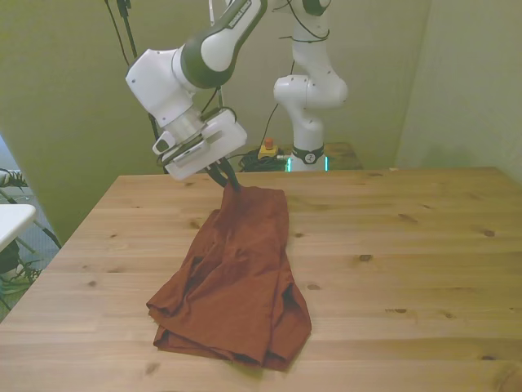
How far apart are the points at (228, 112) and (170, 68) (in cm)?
14.4
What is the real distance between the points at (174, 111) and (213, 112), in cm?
7.8
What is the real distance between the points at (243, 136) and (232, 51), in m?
0.168
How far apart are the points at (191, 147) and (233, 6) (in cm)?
28.9
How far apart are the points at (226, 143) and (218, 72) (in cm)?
15.3
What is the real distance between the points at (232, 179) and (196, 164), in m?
0.087
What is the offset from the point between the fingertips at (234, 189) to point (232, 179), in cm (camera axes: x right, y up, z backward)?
-0.3, 2.4, 2.8
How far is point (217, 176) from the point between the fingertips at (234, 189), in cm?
5.6
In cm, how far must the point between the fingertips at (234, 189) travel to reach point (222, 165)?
7.7
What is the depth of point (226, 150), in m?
0.703
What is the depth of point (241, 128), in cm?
69.8
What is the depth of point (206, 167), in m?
0.739
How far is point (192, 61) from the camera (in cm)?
57.5
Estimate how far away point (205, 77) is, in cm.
58.9
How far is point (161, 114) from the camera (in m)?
0.645
